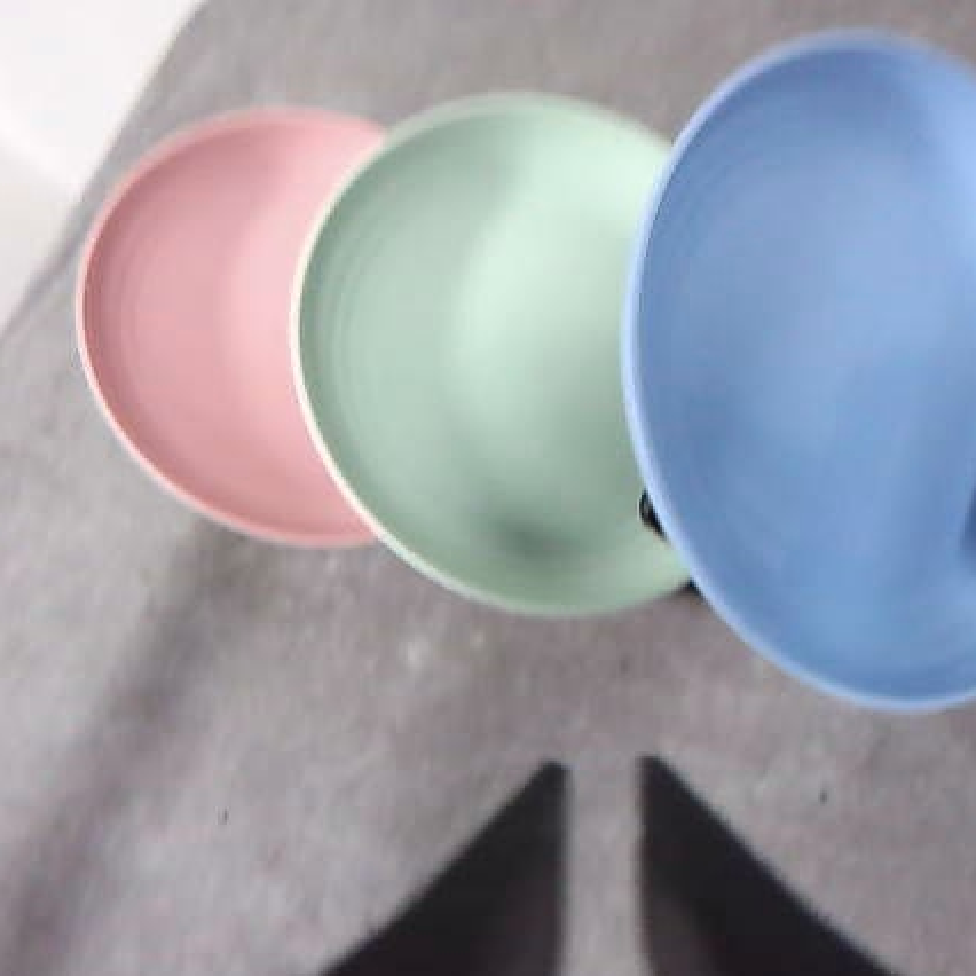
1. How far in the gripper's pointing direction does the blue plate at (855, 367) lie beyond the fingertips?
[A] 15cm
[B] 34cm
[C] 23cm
C
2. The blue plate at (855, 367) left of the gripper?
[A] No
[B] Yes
A
